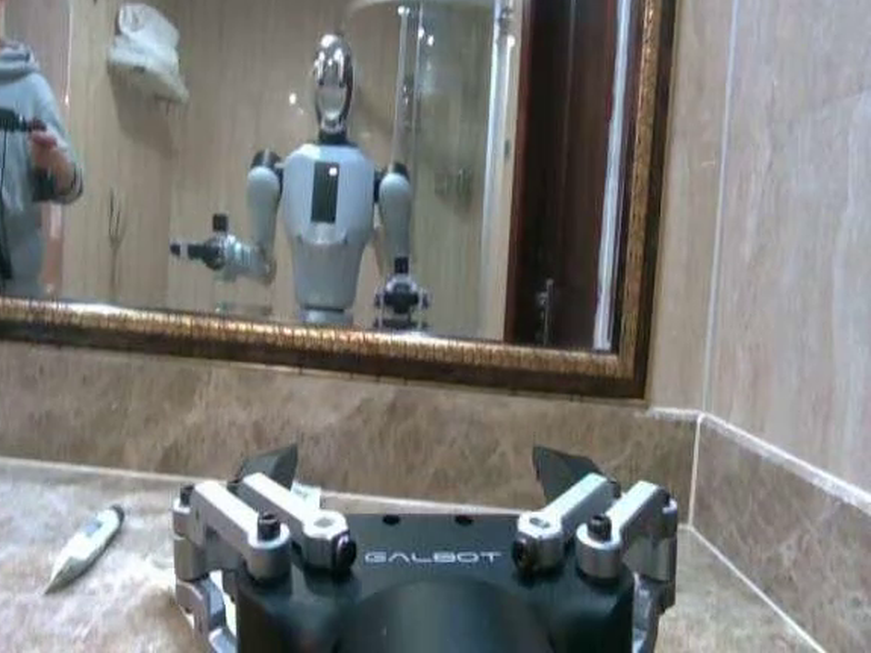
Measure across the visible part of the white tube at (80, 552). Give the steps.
Physical size ≈ 10.6 cm
Opposite edges: (47, 586), (123, 510)
Apparent size = sqrt((123 - 47)^2 + (586 - 510)^2) = 107 px
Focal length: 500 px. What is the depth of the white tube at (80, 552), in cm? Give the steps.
Distance = focal length * physical size / apparent size = 500 * 10.6 / 107 = 49.5 cm
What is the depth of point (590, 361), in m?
0.670
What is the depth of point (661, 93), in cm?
67.3
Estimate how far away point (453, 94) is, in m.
2.640
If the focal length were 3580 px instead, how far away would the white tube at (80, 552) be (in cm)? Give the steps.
Distance = focal length * physical size / apparent size = 3580 * 10.6 / 107 = 354.7 cm
